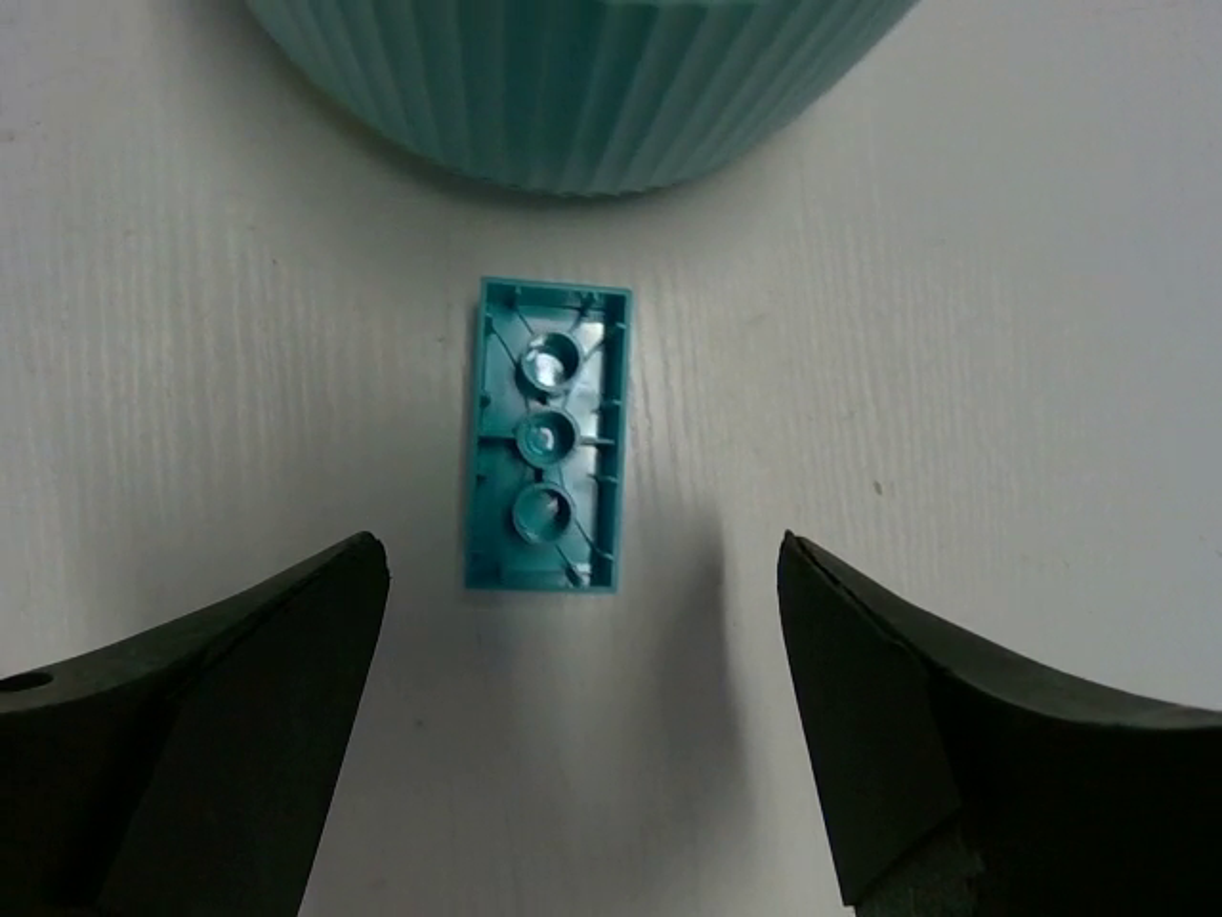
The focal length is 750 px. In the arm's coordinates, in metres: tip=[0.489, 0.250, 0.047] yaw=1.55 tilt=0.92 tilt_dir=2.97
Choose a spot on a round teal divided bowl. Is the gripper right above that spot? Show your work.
Round teal divided bowl: at (562, 96)
Going straight down, the gripper lands at: (574, 549)
Gap right in the image ≈ -0.009 m
Gap up in the image ≈ 0.069 m
Image right, in the arm's axes = (cos(yaw), sin(yaw)) = (cos(1.55), sin(1.55)) = (0.021, 1.000)
Image up, in the arm's axes = (-sin(yaw), cos(yaw)) = (-1.000, 0.021)
Move = gap right × image right + gap up × image up = -0.009 × (0.021, 1.000) + 0.069 × (-1.000, 0.021) = (-0.069, -0.008) m
Target = tip + move = (0.489, 0.250) + (-0.069, -0.008) = (0.420, 0.242) m
Length of the move = √((-0.069)² + (-0.008)²) = 0.069 m
Lined up (within 0.02 m)? 0.069 ≥ 0.02, so no
